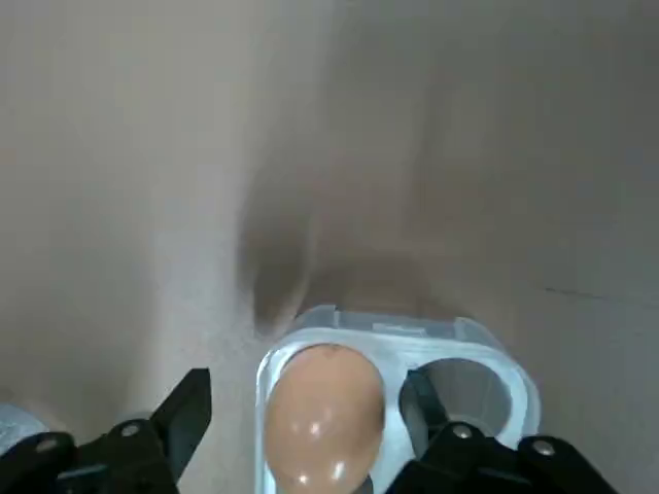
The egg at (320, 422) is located 33 mm from the end effector's fingertips.
